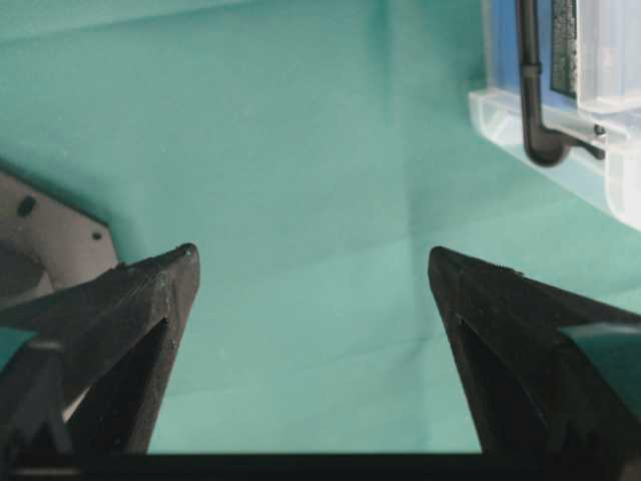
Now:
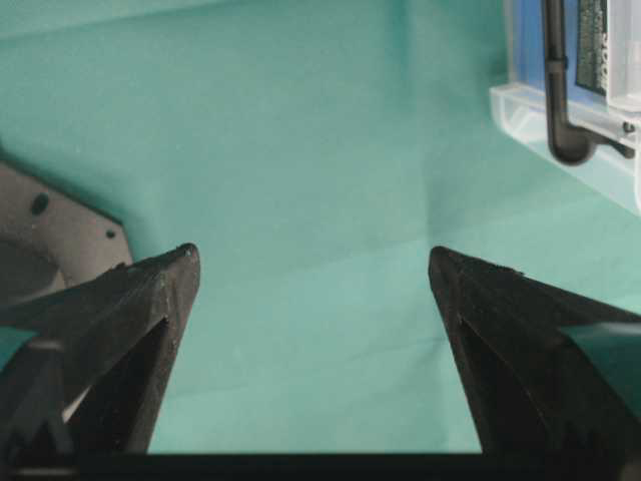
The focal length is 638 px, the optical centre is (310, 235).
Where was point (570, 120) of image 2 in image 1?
[545, 123]
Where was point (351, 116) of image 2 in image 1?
[333, 120]
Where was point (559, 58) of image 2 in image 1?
[533, 63]
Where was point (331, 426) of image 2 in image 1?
[315, 426]
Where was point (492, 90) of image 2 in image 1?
[471, 95]
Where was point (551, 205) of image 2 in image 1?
[529, 207]
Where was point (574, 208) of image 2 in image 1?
[552, 210]
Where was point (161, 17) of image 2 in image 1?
[147, 22]
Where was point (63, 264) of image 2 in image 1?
[49, 265]
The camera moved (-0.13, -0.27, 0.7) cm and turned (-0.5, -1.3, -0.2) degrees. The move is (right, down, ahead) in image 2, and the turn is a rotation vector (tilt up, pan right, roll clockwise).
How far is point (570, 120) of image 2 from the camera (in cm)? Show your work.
In image 1: (545, 123)
Lens distortion: small
With the camera's turn undone = (545, 123) rotated by (0.5, 1.3, 0.2) degrees = (562, 117)
Shift in x = 562 - 570 = -8 px, too small to triangulate
Estimated depth ≈ 29.5 cm
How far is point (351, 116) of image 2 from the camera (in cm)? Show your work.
In image 1: (333, 120)
Lens distortion: small
With the camera's turn undone = (333, 120) rotated by (0.5, 1.3, 0.2) degrees = (348, 114)
Shift in x = 348 - 351 = -3 px, too small to triangulate
Estimated depth ≈ 38.2 cm
